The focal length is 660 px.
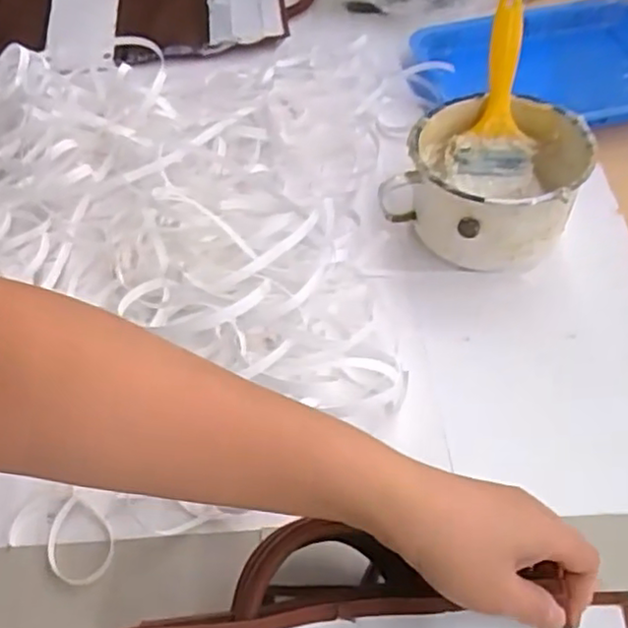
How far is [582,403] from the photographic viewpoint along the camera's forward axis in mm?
525

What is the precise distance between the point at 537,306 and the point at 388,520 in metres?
0.337

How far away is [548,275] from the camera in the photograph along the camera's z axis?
1.894 ft

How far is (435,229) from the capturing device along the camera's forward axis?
59.5cm

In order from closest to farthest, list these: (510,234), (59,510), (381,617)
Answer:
(381,617) < (59,510) < (510,234)

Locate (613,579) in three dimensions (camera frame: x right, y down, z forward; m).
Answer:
(0.193, 0.171, 0.420)

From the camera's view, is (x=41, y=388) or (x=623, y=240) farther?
(x=623, y=240)

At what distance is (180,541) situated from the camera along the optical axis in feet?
1.463

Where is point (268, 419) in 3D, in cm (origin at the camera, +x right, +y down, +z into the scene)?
(-2.0, 4.6, 28.1)

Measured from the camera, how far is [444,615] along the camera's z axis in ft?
1.047

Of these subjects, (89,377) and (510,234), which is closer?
(89,377)

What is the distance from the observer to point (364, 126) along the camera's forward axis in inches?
28.95

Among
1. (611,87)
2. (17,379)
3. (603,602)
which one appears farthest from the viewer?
(611,87)

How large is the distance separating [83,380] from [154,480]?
58 millimetres

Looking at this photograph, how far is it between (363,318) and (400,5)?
513 millimetres

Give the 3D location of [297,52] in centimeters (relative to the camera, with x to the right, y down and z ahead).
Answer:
(-2.0, -31.0, 82.1)

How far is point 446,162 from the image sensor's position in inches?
24.58

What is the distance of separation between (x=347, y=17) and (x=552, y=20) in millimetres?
254

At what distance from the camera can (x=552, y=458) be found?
50.9 centimetres

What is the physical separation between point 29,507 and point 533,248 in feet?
1.467

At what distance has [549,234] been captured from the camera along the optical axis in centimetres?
56.8

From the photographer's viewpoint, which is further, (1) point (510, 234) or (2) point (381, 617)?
(1) point (510, 234)

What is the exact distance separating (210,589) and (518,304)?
0.344m
